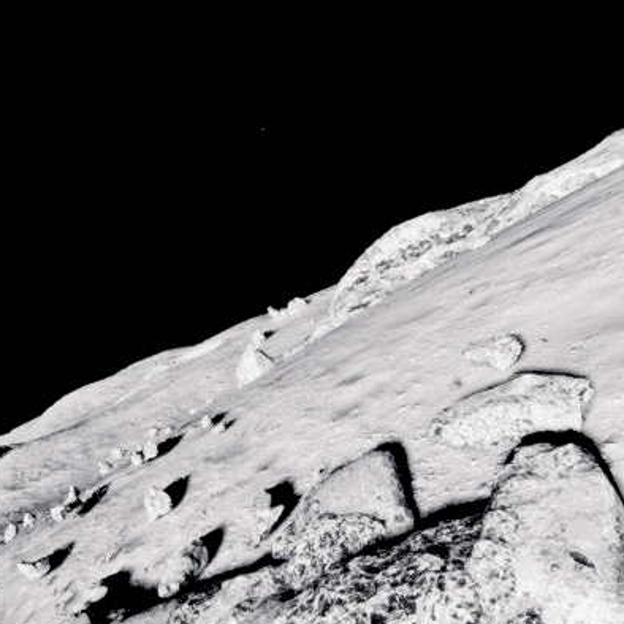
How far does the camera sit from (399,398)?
6.80 meters

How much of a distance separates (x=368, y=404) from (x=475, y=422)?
245cm

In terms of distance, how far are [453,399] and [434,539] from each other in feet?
8.15

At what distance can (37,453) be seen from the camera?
231 ft

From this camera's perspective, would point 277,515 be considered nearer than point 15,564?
Yes

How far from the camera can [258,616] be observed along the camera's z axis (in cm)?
379

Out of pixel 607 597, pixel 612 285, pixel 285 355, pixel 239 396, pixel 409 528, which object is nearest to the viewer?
pixel 607 597

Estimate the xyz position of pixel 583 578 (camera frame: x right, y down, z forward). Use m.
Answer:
(1.41, 1.42, 2.81)

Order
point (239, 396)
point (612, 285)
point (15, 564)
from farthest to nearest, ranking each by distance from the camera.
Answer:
point (239, 396), point (15, 564), point (612, 285)

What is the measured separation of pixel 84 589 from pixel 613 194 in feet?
36.8

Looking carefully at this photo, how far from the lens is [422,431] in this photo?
579 centimetres

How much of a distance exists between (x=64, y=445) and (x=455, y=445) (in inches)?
3085

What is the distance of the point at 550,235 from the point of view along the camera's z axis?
989 centimetres

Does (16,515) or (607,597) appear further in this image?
(16,515)

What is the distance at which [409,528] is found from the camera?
4289 mm

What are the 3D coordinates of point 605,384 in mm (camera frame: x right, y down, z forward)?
(2593, 683, 4938)

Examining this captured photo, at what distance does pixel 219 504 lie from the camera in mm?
6712

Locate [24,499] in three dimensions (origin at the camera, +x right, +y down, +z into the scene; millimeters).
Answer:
(-33362, 21927, 53494)

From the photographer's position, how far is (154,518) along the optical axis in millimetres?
7163

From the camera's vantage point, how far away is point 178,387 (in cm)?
7595

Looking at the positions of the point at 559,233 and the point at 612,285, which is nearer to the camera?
the point at 612,285

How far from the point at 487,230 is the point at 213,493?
1168cm

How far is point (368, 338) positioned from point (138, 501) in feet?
17.0
